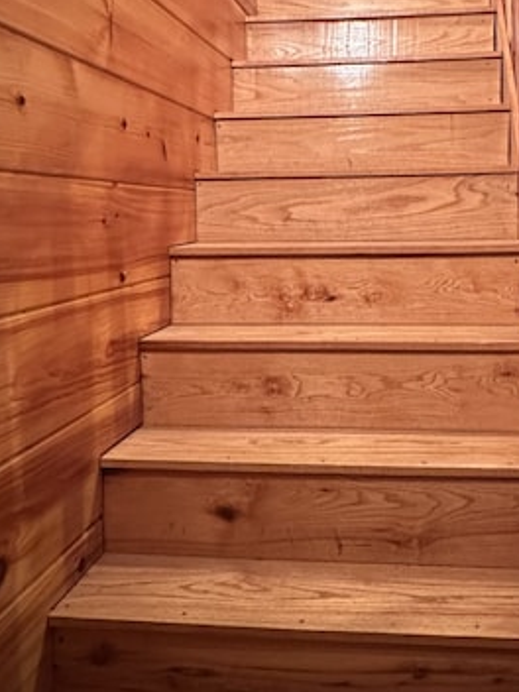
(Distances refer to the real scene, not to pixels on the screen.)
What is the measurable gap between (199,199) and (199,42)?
0.46m

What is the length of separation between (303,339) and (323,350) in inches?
2.1

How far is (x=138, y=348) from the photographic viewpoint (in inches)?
60.8

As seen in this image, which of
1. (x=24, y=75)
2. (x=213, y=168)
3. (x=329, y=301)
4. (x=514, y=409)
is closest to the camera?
(x=24, y=75)

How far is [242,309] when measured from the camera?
5.58 ft

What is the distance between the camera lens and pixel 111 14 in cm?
133

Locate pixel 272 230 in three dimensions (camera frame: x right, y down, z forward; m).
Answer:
(0.05, -0.34, 1.86)

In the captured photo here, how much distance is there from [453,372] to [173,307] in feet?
2.43

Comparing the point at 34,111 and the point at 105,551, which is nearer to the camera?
the point at 34,111

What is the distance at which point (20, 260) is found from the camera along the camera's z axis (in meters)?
1.11

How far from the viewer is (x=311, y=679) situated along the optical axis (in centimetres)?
118

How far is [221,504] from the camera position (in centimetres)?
136

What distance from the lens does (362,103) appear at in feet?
6.79

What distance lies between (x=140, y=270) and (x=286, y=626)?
32.2 inches

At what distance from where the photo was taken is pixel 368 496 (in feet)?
4.21

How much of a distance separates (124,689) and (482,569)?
0.67 meters

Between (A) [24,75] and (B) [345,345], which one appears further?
(B) [345,345]

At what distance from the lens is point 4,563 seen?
1137mm

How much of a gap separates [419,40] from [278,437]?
154cm

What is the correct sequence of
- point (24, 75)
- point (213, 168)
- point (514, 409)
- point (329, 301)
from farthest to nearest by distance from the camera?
1. point (213, 168)
2. point (329, 301)
3. point (514, 409)
4. point (24, 75)

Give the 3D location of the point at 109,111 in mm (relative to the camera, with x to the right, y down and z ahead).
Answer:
(-301, -494, 1355)

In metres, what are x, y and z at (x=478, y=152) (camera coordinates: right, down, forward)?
(0.66, -0.59, 1.83)

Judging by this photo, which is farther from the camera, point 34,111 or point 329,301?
point 329,301
